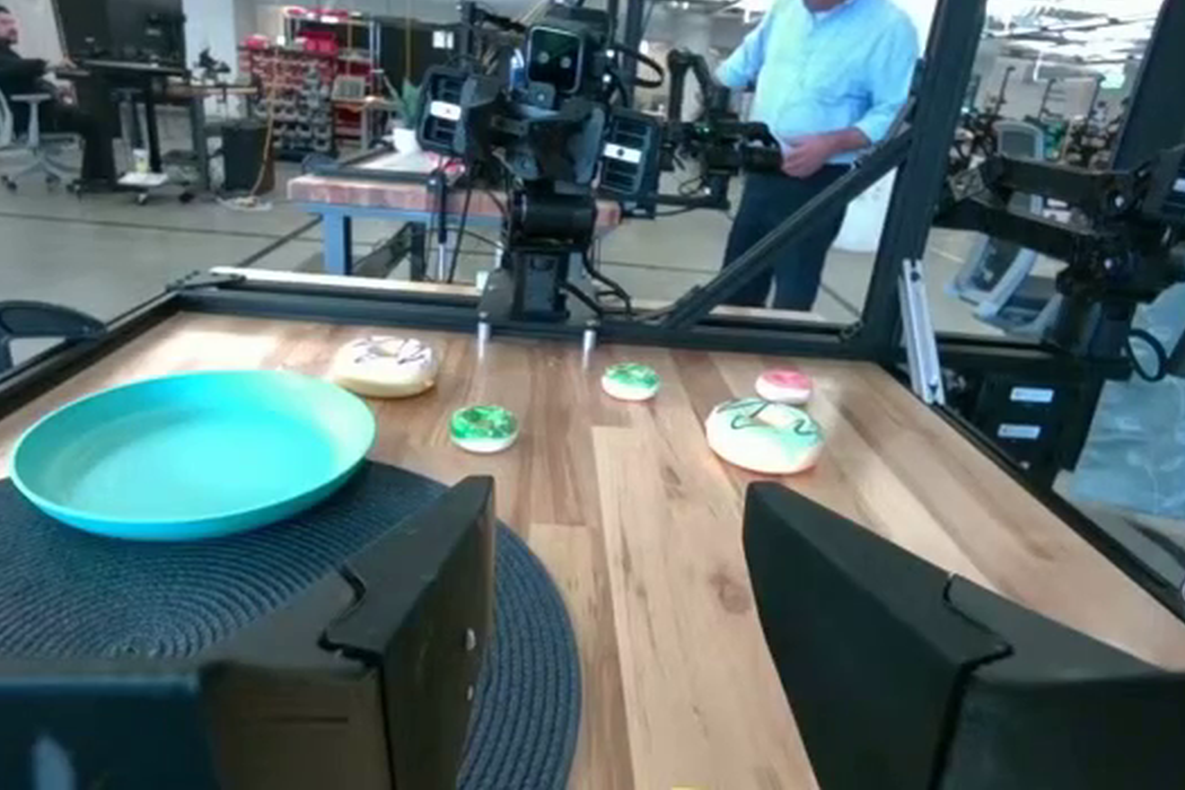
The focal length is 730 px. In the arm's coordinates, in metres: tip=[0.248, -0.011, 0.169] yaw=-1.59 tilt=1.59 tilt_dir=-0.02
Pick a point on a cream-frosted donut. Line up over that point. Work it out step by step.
Cream-frosted donut: pixel (768, 439)
Where the gripper would land: below the image
Offset right in the image ≈ 0.145 m
Offset up in the image ≈ 0.401 m
Image right, in the arm's axes = (cos(yaw), sin(yaw)) = (cos(-1.59), sin(-1.59)) = (-0.019, -1.000)
Image up, in the arm's axes = (-sin(yaw), cos(yaw)) = (1.000, -0.019)
Move = offset right × image right + offset up × image up = 0.145 × (-0.019, -1.000) + 0.401 × (1.000, -0.019) = (0.398, -0.153) m
Target = tip + move = (0.248, -0.011) + (0.398, -0.153) = (0.646, -0.164) m
Length of the move = √(0.398² + (-0.153)²) = 0.426 m
Lined up already (within 0.02 m)? 0.426 ≥ 0.02, so no
